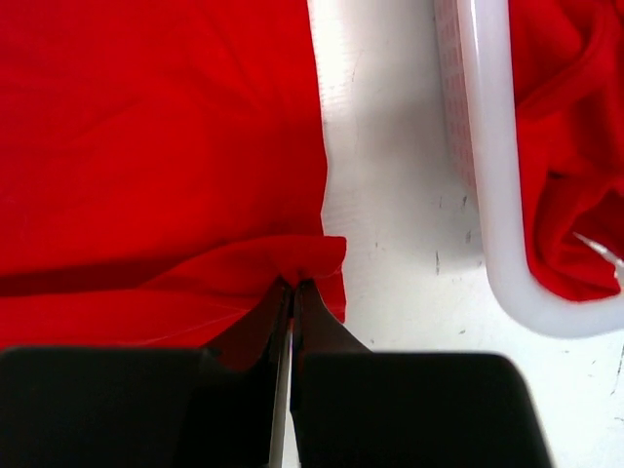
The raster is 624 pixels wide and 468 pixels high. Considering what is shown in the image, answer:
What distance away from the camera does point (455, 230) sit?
23.2cm

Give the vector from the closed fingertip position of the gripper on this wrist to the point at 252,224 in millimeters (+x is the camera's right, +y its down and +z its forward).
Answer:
(-26, -25, 58)

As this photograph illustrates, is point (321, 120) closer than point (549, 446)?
Yes

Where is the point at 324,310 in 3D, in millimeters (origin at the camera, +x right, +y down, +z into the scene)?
(3, 19, 104)

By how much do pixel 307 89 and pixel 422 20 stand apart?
0.069 meters

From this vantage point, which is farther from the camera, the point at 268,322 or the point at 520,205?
the point at 520,205

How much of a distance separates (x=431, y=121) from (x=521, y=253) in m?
0.112

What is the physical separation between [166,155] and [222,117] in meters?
0.035

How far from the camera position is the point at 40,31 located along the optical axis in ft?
0.572

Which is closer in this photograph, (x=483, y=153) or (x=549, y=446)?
(x=483, y=153)

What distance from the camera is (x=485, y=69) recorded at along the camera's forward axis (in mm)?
101

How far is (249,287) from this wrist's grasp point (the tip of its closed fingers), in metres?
0.053

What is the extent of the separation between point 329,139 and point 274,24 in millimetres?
62

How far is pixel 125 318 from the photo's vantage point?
21.2cm

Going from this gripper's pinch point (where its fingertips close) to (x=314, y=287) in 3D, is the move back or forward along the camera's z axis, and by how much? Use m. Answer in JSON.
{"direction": "back", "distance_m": 0.023}

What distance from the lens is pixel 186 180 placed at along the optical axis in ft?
0.660

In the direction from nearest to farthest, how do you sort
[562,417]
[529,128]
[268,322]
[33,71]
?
1. [268,322]
2. [529,128]
3. [33,71]
4. [562,417]

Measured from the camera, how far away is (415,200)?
0.731 ft

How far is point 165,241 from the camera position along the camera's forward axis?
0.676 ft

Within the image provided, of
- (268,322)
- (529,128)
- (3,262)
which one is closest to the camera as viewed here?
(268,322)

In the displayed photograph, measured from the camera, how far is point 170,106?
191mm

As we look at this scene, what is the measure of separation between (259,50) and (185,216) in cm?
9.3

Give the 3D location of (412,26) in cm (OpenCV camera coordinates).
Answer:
(5.2, -11.0, 19.5)

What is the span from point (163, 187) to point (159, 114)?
0.121 ft

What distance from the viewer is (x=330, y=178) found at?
0.213m

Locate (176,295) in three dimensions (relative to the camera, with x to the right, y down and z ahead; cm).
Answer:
(-7.4, 3.0, 20.7)

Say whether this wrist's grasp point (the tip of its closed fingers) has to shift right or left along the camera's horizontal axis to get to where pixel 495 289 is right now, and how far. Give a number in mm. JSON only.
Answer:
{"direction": "right", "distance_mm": 69}
